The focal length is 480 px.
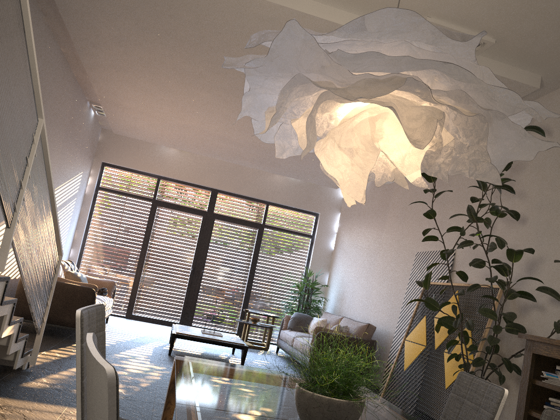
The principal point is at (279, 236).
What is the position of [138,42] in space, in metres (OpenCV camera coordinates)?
(-1.52, -2.09, 5.22)

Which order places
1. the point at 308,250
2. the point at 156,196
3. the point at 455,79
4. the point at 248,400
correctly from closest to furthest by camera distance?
the point at 455,79 < the point at 248,400 < the point at 156,196 < the point at 308,250

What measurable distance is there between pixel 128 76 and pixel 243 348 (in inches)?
153

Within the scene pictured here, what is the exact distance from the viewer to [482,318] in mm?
4807

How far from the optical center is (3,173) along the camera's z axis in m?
2.67

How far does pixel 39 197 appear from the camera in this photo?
3.40m

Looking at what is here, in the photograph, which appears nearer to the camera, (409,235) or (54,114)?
(54,114)

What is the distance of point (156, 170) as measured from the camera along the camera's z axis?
9.69m

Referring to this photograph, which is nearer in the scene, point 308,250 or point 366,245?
point 366,245

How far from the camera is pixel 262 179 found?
399 inches

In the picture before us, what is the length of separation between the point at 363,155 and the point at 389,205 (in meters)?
6.65

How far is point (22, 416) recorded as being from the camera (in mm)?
3129

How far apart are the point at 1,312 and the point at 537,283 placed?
4371mm

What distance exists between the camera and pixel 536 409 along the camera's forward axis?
373 cm

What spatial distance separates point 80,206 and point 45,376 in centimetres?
563

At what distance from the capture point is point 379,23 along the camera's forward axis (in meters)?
1.26

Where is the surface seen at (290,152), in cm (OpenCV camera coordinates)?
(4, -35, 202)

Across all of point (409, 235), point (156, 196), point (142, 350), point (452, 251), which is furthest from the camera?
point (156, 196)

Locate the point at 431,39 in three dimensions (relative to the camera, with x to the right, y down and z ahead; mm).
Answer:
(410, -532, 1309)

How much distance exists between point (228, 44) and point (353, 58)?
13.0ft

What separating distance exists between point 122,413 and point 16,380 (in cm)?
99

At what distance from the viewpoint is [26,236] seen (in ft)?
10.9
